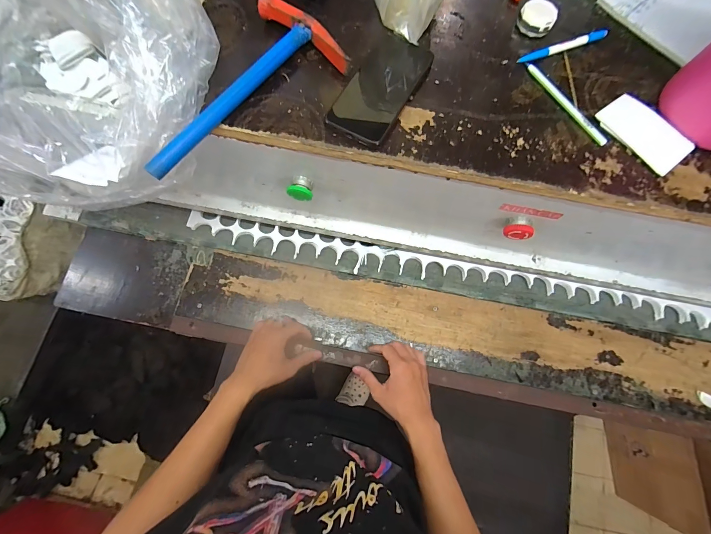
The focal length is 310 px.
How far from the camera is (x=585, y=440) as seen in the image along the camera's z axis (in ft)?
4.668

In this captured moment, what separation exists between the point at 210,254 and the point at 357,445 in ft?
1.503

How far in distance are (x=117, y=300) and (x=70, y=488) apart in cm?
145.4

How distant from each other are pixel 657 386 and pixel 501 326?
293 mm

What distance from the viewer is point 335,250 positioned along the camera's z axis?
0.615 m

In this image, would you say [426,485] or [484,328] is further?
[484,328]

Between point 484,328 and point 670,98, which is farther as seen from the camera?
point 484,328

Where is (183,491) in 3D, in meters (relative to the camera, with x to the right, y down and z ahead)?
(-0.207, 0.271, 0.376)

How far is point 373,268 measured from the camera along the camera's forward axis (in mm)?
614

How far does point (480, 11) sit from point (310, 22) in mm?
240

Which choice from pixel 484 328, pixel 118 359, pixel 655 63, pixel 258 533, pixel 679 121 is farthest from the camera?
pixel 118 359

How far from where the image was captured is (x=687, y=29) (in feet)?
1.401

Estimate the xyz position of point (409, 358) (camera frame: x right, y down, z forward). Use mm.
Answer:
(92, 155, 531)

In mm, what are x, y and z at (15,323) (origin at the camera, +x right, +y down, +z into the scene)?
(-1608, 269, 1475)

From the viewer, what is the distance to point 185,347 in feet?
4.903

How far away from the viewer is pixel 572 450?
4.619 ft

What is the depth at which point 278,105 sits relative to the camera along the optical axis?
1.269 feet

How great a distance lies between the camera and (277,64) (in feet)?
1.281

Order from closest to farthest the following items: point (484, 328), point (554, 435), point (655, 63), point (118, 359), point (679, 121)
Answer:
point (679, 121), point (655, 63), point (484, 328), point (554, 435), point (118, 359)

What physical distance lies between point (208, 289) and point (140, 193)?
232mm

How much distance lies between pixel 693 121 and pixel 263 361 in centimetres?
63.6

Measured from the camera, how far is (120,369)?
60.37 inches

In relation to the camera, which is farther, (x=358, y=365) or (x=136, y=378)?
(x=136, y=378)
